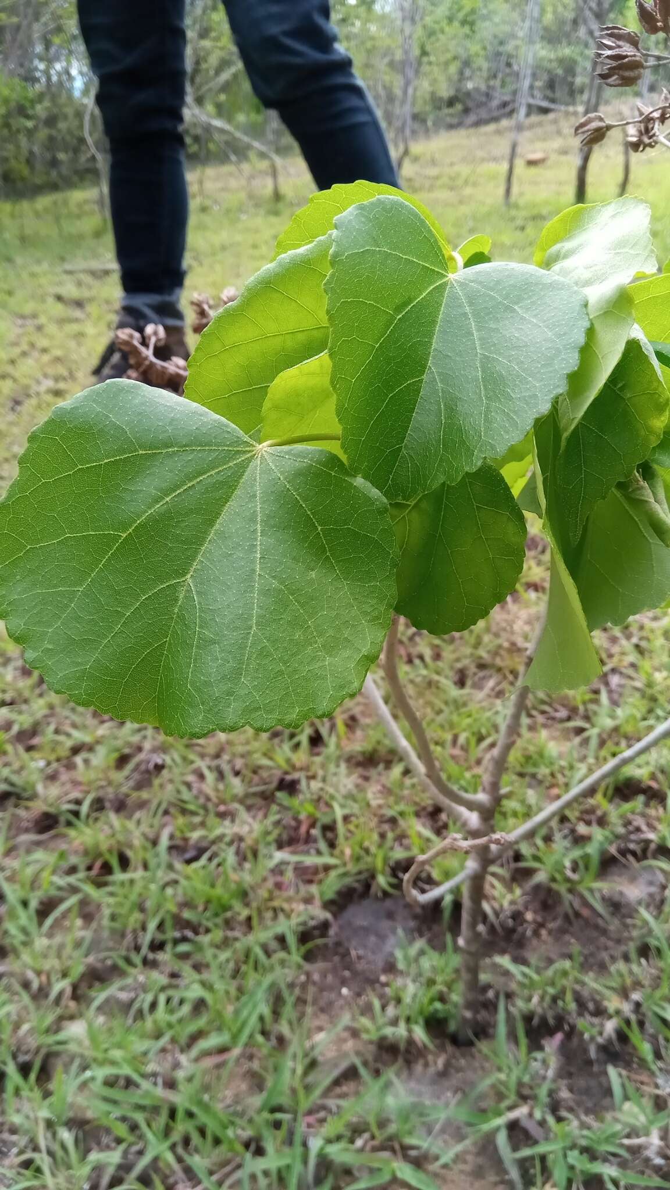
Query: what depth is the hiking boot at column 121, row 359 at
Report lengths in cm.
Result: about 131 centimetres
